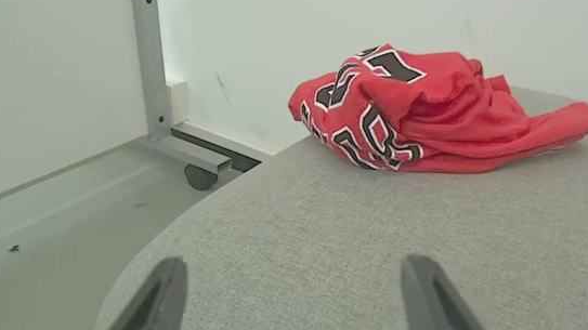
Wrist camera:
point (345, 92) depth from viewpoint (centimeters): 37.8
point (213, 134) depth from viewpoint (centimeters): 110.3
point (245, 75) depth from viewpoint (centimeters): 103.3
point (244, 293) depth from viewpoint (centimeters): 29.1
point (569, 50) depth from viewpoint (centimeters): 72.3
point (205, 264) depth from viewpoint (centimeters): 31.6
